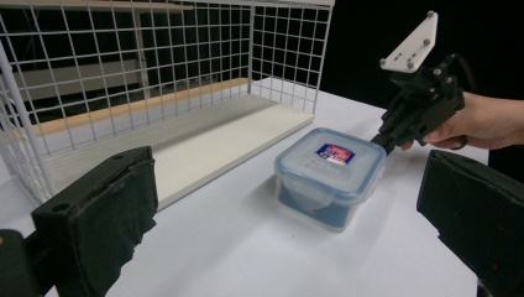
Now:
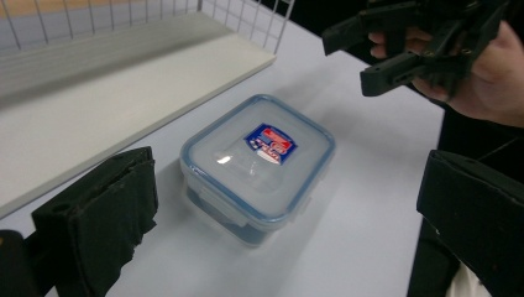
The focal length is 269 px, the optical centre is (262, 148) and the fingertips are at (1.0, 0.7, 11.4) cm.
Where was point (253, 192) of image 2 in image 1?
[331, 180]
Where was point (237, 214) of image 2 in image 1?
[324, 195]
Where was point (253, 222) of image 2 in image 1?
[337, 198]
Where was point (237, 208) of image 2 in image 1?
[323, 190]
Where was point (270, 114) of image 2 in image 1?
[329, 138]
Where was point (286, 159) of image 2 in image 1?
[349, 161]
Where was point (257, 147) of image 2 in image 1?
[326, 156]
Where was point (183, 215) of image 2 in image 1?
[277, 215]
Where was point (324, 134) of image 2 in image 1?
[373, 146]
